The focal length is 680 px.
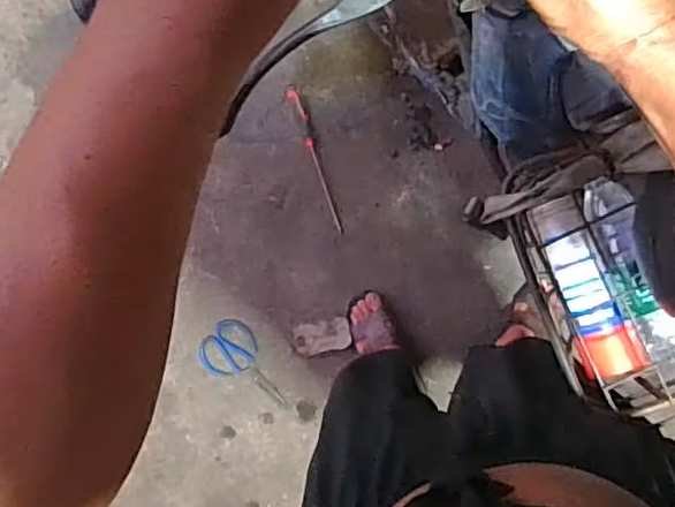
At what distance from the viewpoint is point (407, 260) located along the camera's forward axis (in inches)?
54.50

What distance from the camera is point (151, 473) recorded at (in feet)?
4.836

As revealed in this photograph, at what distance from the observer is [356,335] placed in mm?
1318

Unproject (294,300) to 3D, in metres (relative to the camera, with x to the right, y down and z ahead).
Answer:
(-0.089, 0.096, 1.407)

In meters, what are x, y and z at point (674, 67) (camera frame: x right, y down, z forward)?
(0.150, -0.083, 0.304)

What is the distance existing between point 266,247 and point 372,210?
9.16 inches

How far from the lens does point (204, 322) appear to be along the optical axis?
1.447m

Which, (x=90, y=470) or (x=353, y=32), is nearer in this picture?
(x=90, y=470)

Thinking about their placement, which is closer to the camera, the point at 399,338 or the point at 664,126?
the point at 664,126

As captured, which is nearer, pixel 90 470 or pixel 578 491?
pixel 90 470

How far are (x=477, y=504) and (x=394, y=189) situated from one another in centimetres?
103.2

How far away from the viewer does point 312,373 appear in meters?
1.389

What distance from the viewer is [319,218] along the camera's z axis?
1395 millimetres

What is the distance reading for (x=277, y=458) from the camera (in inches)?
55.17

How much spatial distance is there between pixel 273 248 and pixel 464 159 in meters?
0.426

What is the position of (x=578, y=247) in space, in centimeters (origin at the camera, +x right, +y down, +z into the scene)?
(25.7, -0.7, 72.8)

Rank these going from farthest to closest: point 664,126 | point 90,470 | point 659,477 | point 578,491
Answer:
1. point 659,477
2. point 578,491
3. point 664,126
4. point 90,470

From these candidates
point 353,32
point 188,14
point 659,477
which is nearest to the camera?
point 188,14

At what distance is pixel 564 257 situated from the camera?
0.739 metres

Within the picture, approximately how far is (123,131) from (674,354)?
2.122 feet

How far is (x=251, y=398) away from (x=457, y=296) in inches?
18.72

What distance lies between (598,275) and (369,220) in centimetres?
70.9

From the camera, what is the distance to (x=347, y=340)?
1381 mm
